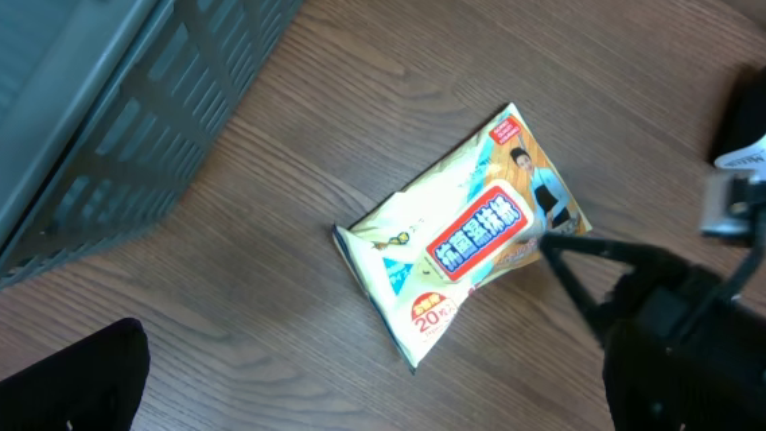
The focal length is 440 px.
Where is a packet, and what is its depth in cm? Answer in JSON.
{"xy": [453, 230], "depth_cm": 37.2}
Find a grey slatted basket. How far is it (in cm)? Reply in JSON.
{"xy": [78, 166], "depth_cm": 15.6}
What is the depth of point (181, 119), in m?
0.237
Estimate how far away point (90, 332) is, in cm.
36.0
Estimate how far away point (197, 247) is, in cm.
37.5
